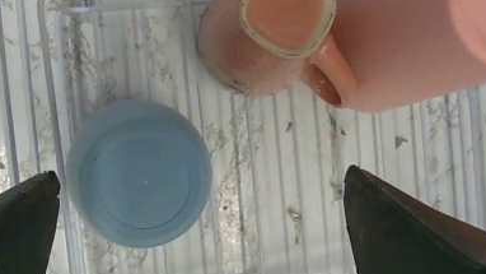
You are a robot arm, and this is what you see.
When the salmon-pink cup at [466, 14] and the light-blue cup at [138, 165] are compared, the object closer to the robot's fingertips is the light-blue cup.
Horizontal side of the fingertips where the salmon-pink mug at [265, 31] appears: right
Vertical direction of the light-blue cup at [138, 165] from the salmon-pink mug at [265, 31] in the frame: down
